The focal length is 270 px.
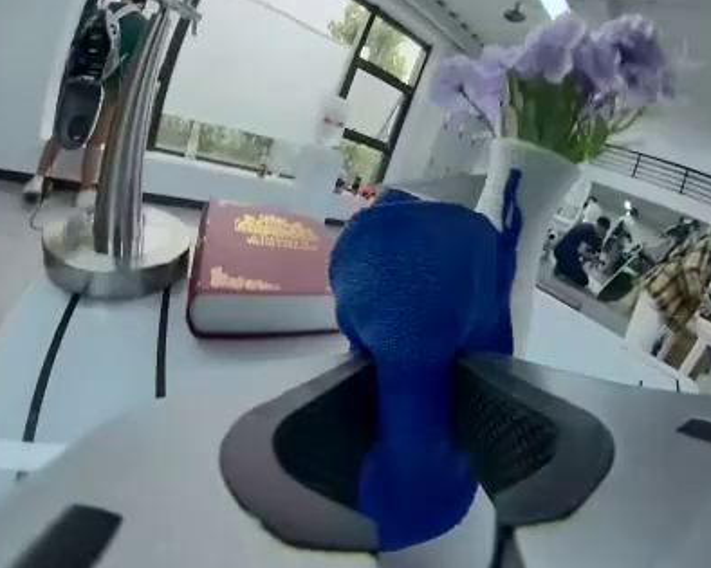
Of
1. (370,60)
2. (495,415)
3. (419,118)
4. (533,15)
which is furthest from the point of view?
(419,118)

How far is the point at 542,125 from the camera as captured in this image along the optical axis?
11.0 cm

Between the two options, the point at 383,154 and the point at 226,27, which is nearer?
the point at 226,27

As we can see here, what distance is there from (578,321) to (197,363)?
0.601 metres

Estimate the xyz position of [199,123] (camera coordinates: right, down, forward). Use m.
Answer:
(-1.525, -1.391, 2.164)

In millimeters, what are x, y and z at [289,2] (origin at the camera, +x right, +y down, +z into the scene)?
(-806, -2626, 1797)

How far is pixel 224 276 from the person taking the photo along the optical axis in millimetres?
222

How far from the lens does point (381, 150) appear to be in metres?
3.184

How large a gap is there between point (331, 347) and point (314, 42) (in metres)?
3.132

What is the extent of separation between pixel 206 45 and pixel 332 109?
4.394 ft

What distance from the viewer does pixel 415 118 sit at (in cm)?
288.6

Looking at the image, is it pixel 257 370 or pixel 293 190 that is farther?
pixel 293 190

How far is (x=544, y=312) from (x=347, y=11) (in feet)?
10.993

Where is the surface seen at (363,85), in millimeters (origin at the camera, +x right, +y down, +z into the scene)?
(9, -2240, 2599)

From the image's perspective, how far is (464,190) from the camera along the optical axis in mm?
3102

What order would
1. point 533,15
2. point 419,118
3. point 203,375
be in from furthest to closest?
point 419,118
point 533,15
point 203,375

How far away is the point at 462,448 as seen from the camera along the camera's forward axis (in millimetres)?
93

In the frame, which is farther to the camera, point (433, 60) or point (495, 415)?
point (433, 60)

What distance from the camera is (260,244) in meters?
0.287

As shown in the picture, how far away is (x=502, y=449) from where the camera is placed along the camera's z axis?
0.230 feet

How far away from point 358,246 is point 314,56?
3143mm

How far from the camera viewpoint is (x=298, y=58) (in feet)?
7.128

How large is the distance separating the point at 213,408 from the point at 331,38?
3.267 metres
